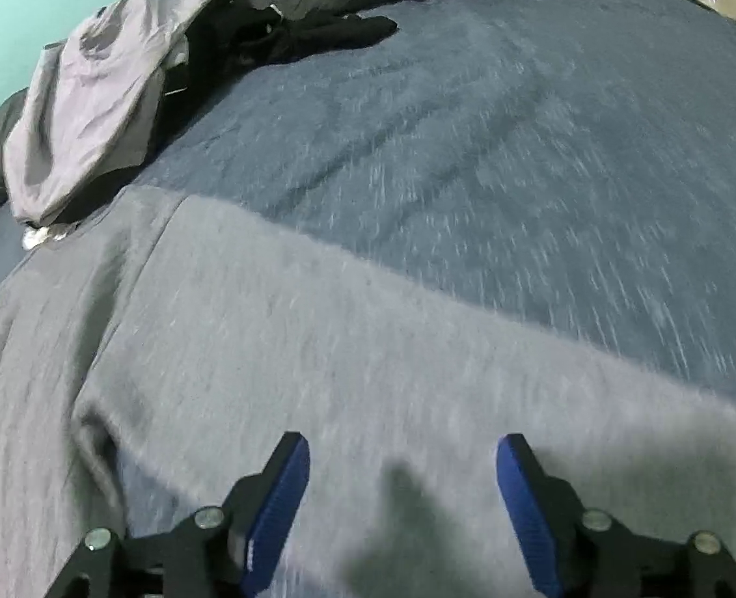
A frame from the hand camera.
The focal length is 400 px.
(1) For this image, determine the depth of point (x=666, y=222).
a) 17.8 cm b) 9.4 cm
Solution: a
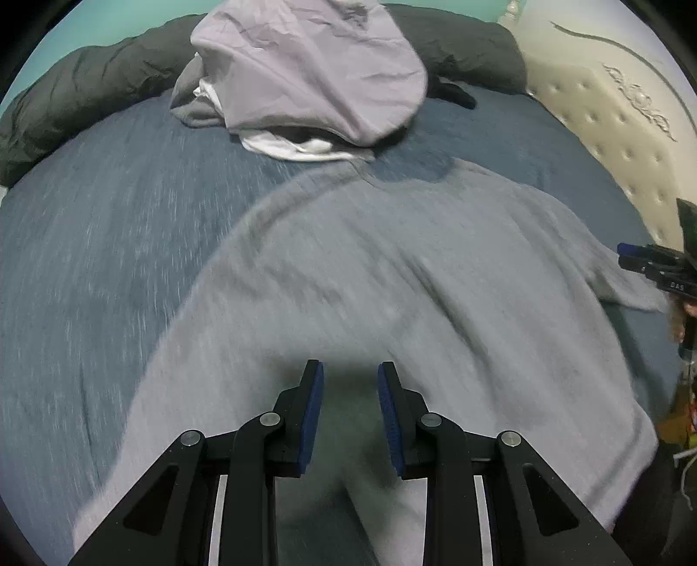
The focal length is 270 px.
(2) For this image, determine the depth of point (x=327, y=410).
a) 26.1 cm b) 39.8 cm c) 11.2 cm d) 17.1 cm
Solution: d
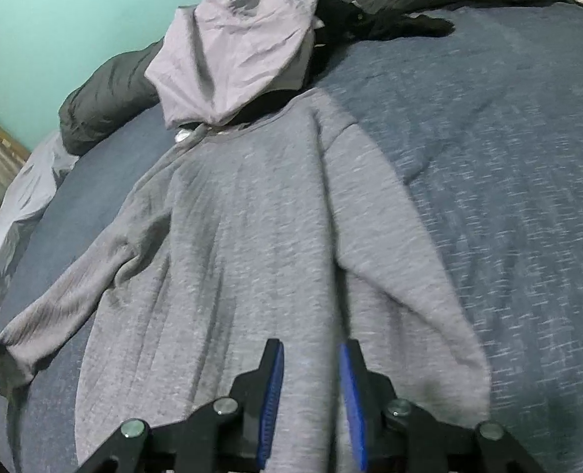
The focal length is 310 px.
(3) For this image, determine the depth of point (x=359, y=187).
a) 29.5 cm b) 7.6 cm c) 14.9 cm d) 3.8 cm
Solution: a
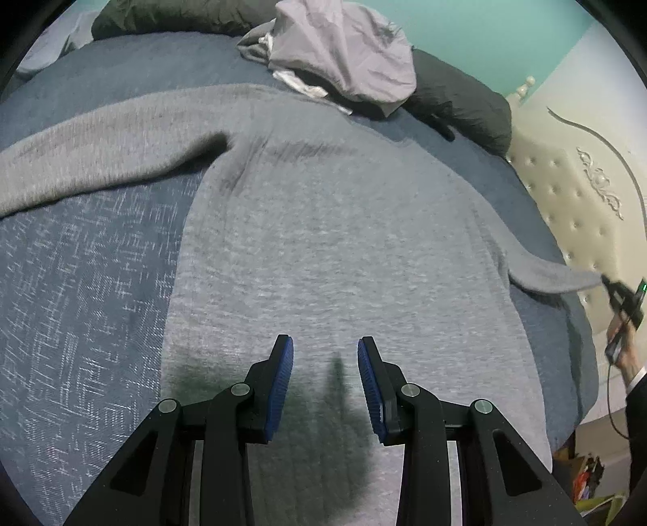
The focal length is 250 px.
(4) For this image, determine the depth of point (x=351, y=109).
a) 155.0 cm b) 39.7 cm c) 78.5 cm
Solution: b
